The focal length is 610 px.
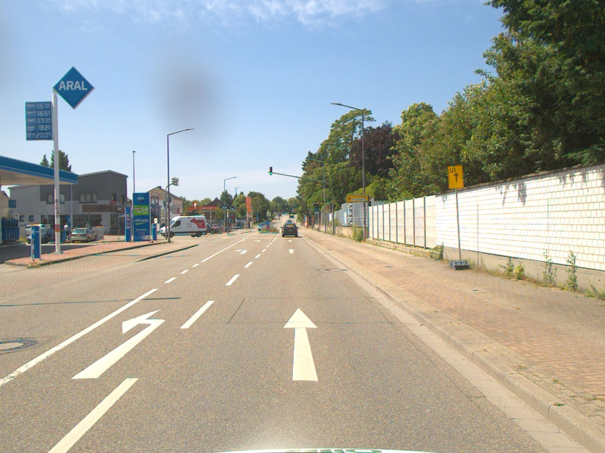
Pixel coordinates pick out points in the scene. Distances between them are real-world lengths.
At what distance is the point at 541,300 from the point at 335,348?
15.6 feet

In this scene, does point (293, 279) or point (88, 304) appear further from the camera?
point (293, 279)

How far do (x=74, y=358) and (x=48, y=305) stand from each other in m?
5.83

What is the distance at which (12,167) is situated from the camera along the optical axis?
112ft

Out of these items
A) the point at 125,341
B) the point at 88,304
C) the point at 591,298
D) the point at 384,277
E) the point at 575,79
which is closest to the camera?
the point at 125,341

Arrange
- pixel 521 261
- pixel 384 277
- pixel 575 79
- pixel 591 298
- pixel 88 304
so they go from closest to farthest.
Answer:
1. pixel 575 79
2. pixel 591 298
3. pixel 88 304
4. pixel 521 261
5. pixel 384 277

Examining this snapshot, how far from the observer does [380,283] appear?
1433 cm

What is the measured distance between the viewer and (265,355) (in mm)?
7043

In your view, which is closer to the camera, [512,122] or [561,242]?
[561,242]

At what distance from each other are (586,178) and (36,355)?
9502mm

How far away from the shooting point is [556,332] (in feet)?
25.1

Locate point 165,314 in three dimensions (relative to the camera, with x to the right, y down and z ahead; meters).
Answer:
(-2.30, 1.41, 10.22)

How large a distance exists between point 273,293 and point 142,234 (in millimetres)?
36893

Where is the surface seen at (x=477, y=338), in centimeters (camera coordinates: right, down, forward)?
(217, 132, 757)

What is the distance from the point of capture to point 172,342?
25.4 feet

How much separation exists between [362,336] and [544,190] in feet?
22.1

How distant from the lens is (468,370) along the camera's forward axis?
6378mm

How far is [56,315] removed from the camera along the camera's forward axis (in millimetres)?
10707

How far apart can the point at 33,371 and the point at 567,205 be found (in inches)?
389

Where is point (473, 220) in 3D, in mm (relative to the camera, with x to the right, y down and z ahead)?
(5017, -162, 17936)

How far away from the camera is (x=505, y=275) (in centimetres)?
1478

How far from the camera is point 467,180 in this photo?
20.0 m
